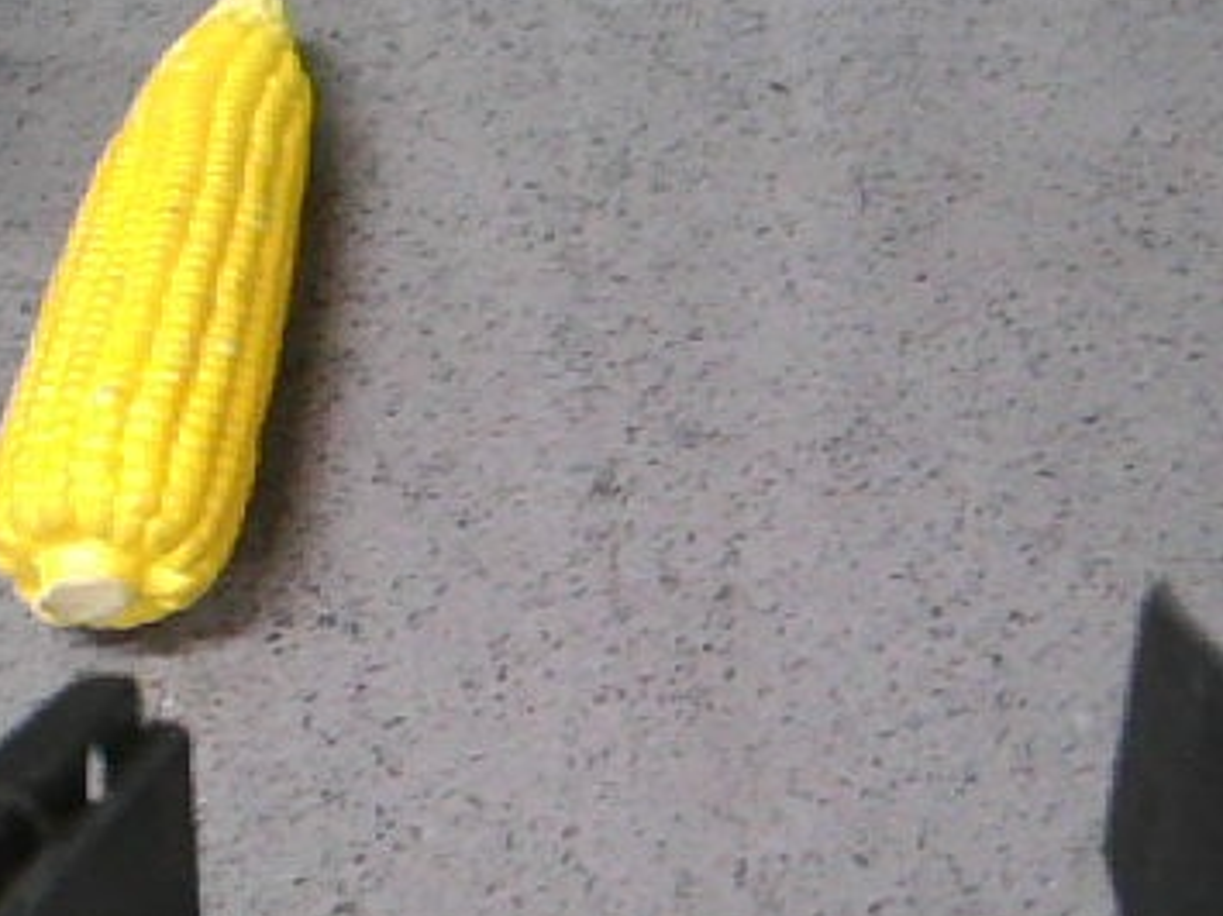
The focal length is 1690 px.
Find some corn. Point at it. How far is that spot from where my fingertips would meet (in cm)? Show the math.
Where the fingertips would meet: at (653, 783), depth ≈ 11.7 cm
Corn: at (118, 463), depth ≈ 31.3 cm
Forward = object depth - fingertip depth = 31.3 - 11.7 = 19.6 cm
Right of the fingertips ≈ -9.3 cm
Down from the fingertips ≈ -0.5 cm
Straight-line distance = √(forward² + right² + down²) = √(19.6² + (-9.3)² + (-0.5)²) = 21.7 cm
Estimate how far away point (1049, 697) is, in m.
0.32
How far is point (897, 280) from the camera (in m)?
0.39
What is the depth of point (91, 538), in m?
0.31
